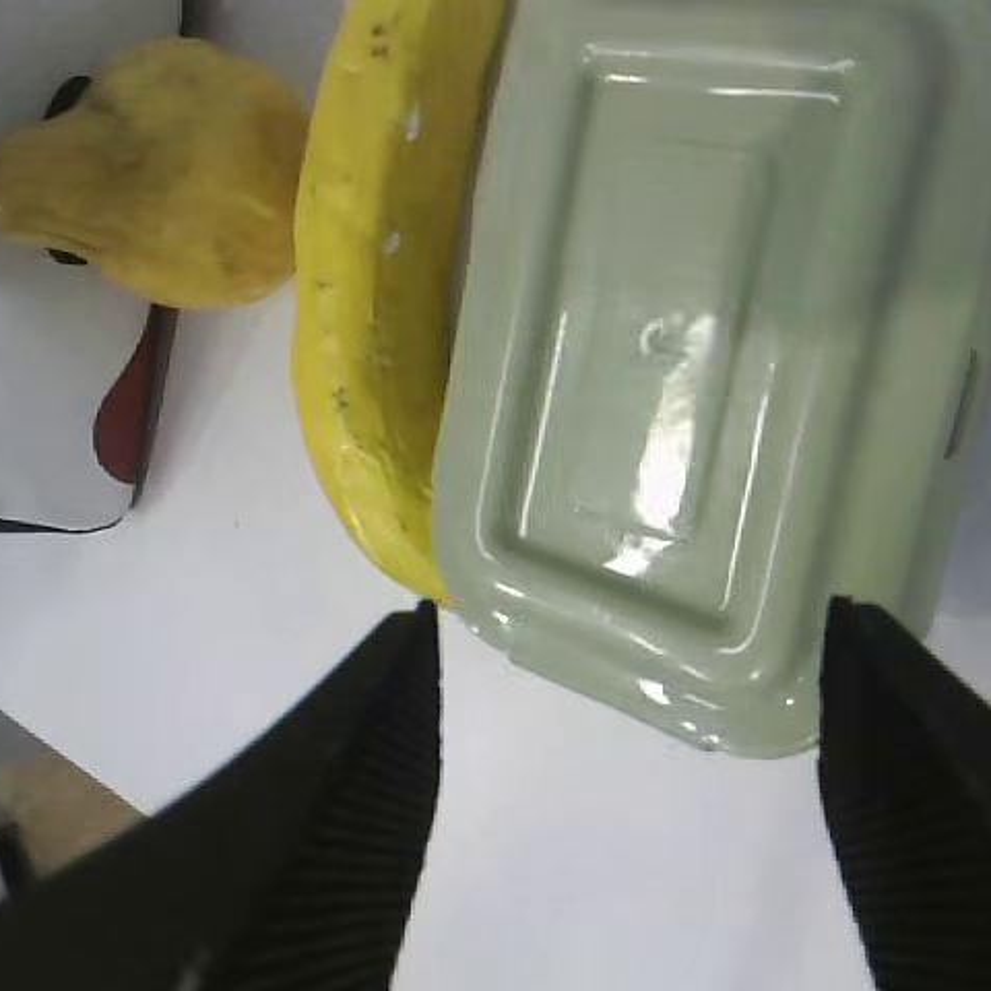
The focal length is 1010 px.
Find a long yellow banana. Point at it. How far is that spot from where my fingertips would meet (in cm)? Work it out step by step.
Where the fingertips would meet: at (624, 670), depth ~ 12.1 cm
Long yellow banana: at (397, 118), depth ~ 24.9 cm
Ahead = object depth - fingertip depth = 24.9 - 12.1 = 12.8 cm
Right of the fingertips ~ -5.7 cm
Down from the fingertips ~ -10.8 cm
Distance = sqrt(ahead**2 + right**2 + down**2) = sqrt(12.8**2 + (-5.7)**2 + (-10.8)**2) = 17.7 cm
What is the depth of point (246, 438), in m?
0.33
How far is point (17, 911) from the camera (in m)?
0.06
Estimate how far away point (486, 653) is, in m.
0.29
